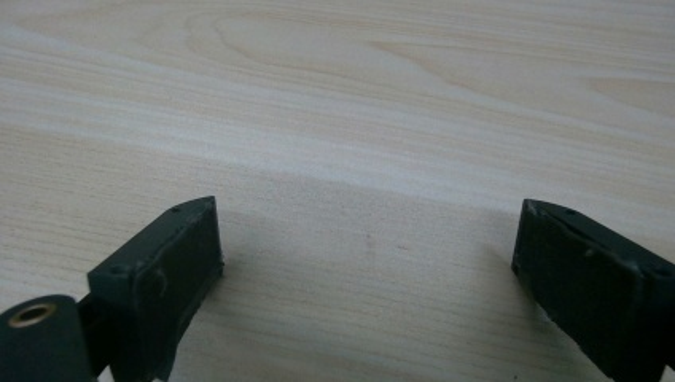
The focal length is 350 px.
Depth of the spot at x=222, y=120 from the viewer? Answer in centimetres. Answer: 12.7 cm
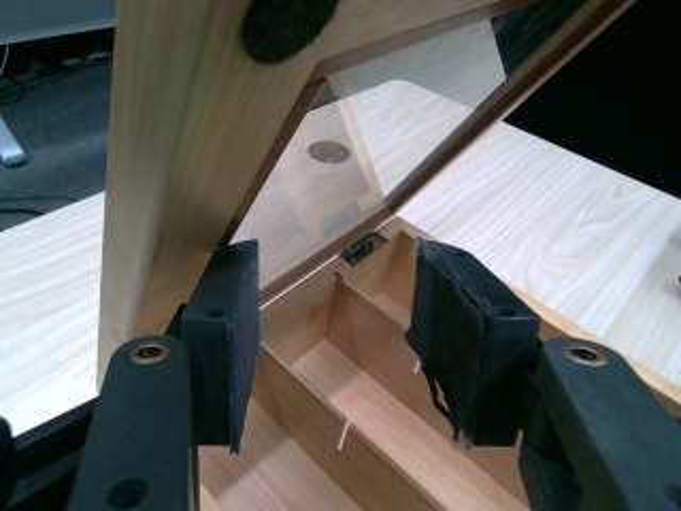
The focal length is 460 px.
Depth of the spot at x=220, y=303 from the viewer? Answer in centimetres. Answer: 7.8 cm
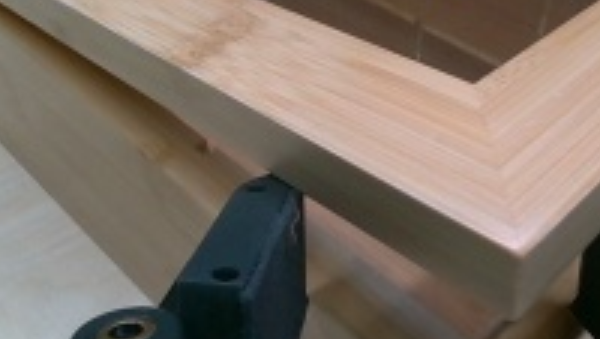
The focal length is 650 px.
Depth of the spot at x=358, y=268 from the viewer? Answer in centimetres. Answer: 9.7 cm
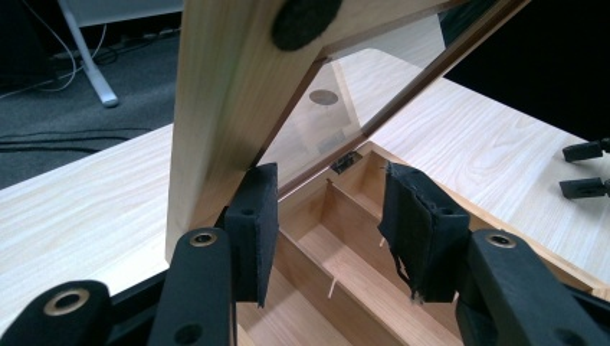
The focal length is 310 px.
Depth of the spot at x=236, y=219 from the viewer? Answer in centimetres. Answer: 7.4 cm
